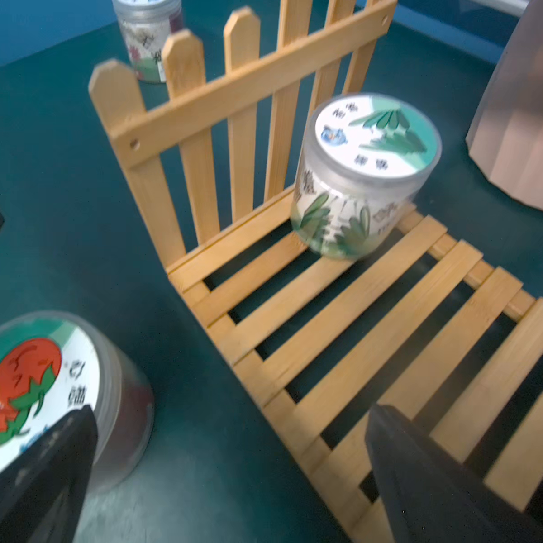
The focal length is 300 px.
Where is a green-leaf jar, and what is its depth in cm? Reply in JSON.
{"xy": [361, 179], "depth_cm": 18.8}
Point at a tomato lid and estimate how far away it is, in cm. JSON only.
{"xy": [14, 400], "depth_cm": 13.9}
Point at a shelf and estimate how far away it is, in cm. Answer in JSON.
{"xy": [380, 330], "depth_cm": 22.7}
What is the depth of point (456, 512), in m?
0.06
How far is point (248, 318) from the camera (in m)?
0.23
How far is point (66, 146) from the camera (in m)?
0.37
